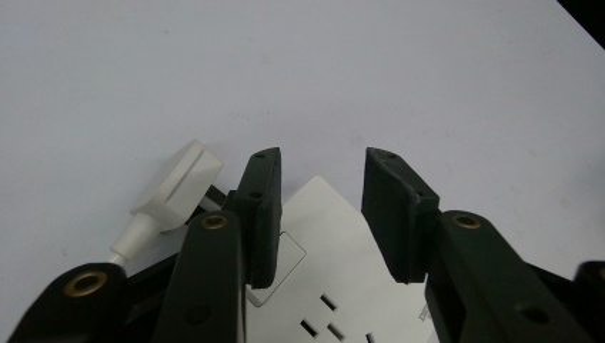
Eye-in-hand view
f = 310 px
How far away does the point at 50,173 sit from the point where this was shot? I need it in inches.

5.5in

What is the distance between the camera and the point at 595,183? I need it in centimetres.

25.3cm

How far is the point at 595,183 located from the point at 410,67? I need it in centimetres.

18.1cm

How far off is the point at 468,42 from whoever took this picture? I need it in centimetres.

29.1cm

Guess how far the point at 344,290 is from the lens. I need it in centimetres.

12.9cm

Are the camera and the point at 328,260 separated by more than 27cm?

nope

